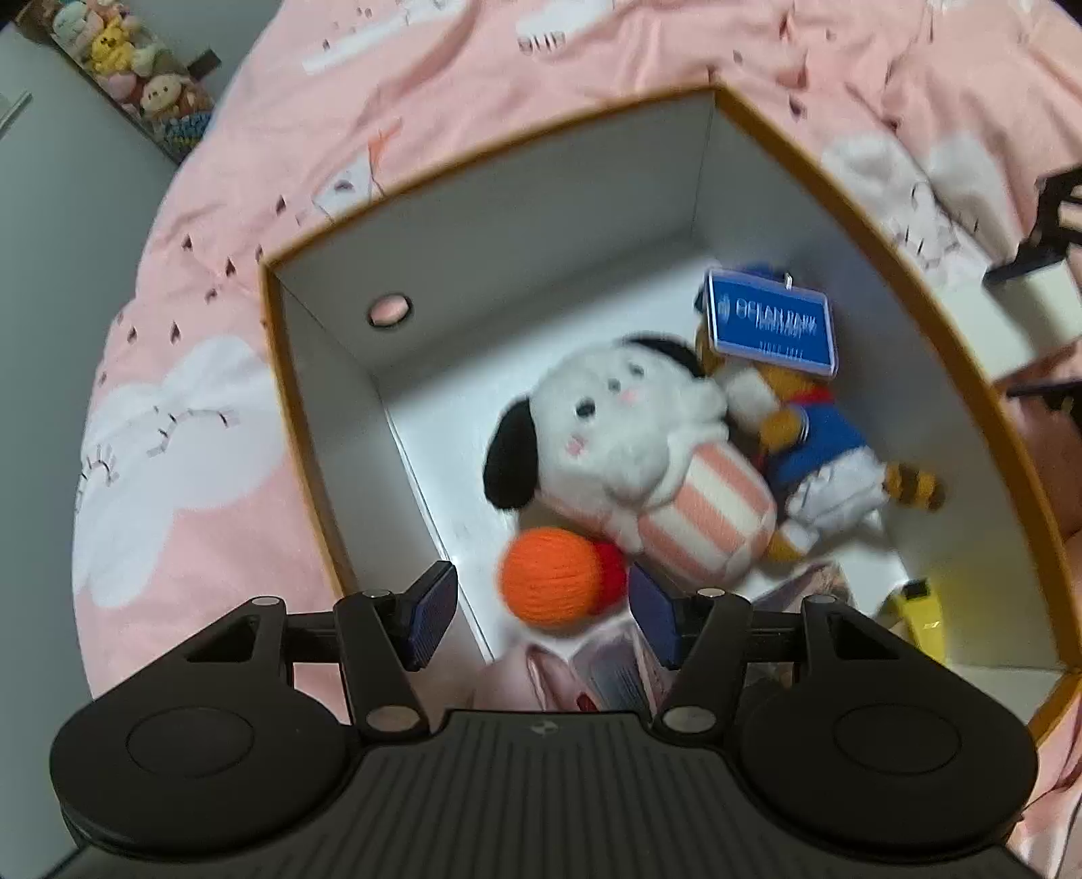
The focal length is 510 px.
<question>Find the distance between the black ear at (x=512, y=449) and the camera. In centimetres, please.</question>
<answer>Depth: 19.2 cm.</answer>
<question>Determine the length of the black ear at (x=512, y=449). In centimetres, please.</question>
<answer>Estimated 4.0 cm.</answer>
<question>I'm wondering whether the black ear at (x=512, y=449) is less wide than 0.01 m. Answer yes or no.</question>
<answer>no</answer>
